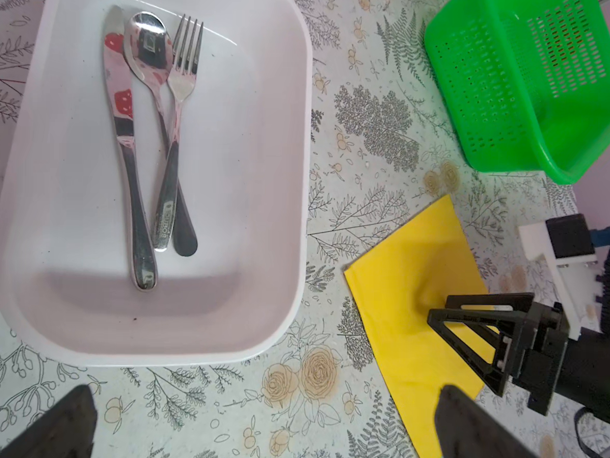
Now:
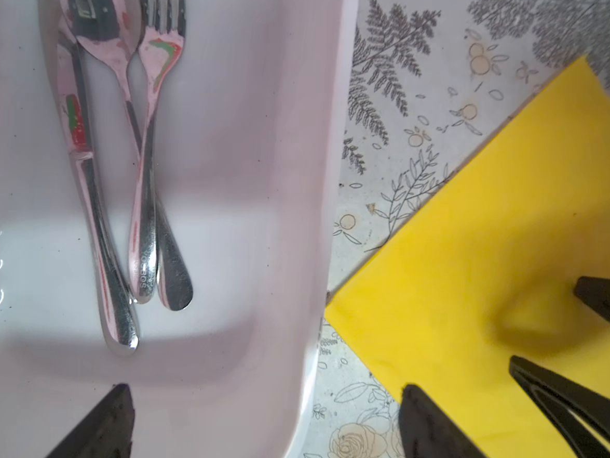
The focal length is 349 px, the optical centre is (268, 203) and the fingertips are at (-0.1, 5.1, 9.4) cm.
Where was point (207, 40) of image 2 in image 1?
[207, 87]
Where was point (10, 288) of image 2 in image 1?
[51, 235]
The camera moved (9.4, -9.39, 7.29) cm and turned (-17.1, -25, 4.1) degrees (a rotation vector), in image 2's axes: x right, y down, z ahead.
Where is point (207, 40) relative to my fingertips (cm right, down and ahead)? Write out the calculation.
Match in image 1: (207, 87)
Lens distortion: small
With the camera's turn undone = (207, 87) rotated by (17.1, 25, -4.1) degrees = (352, -50)
Disparity in x = 352 − 207 = 145 px
Pixels from centre = 352 − 268 = 84 px
Depth = (focal length × move right − pixels from centre × move ahead) ÷ disparity = (349 × 9.4 − 84 × 7.29) ÷ 145 = (3280.6 − 612.36) ÷ 145 = 2668.24 ÷ 145 = 18.4 cm
Right of the camera ≈ -3.2 cm
Down from the camera ≈ -8.0 cm
From the fingertips = (right, down, depth) − fingertips = (-3.2, -8.0, 18.4) − (-0.1, 5.1, 9.4) = (-3.1, -13.1, 9.0) cm
Is that point where the fingertips would close? no
